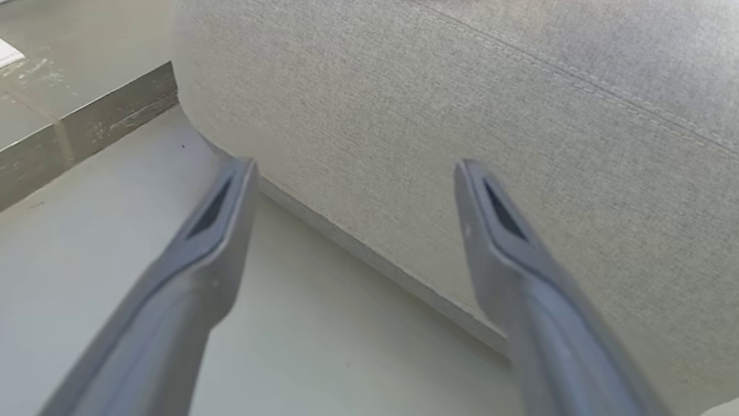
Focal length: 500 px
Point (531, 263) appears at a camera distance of eight centimetres.
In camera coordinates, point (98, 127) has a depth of fifty-five centimetres.
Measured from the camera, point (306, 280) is fifty-two centimetres away.
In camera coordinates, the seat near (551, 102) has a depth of twenty-nine centimetres.
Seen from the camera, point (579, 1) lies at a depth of thirty-one centimetres.
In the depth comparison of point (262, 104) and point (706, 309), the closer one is point (706, 309).
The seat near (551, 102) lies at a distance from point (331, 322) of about thirty-one centimetres.
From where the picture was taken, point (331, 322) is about fifty centimetres away.
